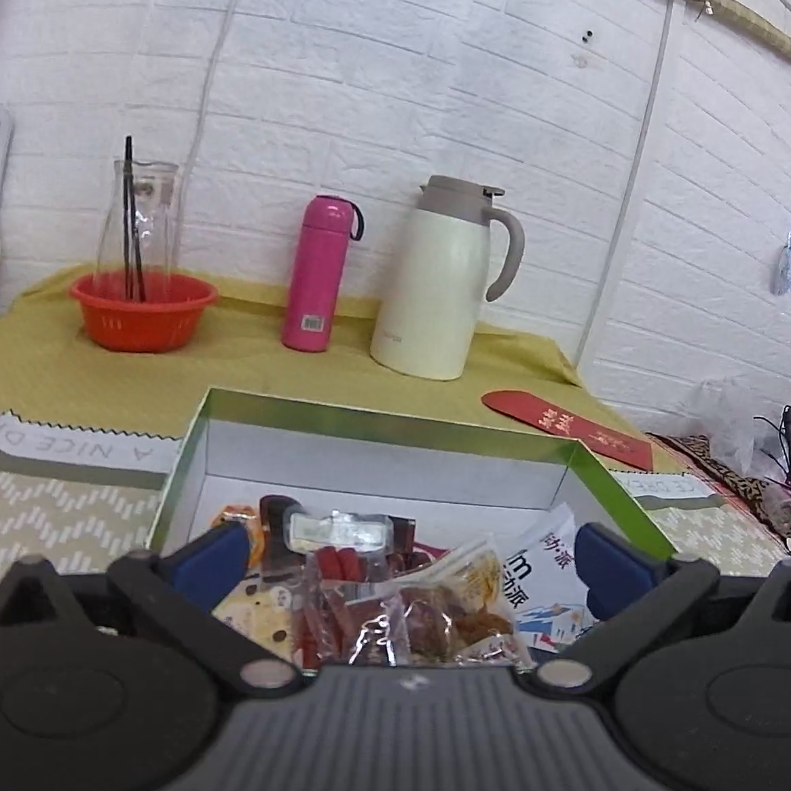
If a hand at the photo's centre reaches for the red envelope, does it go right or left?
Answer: right
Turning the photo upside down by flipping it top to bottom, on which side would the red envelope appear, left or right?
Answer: right
